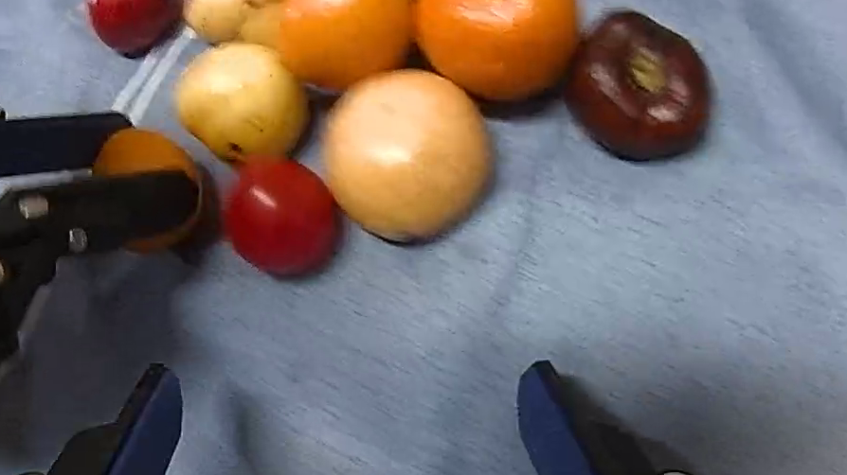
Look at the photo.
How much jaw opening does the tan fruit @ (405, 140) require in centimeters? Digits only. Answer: 4.1
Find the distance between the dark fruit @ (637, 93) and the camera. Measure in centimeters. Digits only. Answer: 13.4
